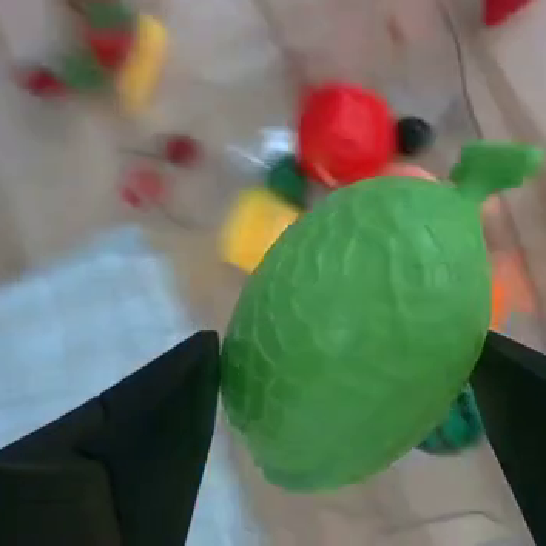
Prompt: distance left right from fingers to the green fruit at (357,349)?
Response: Left: 0.1 inches.

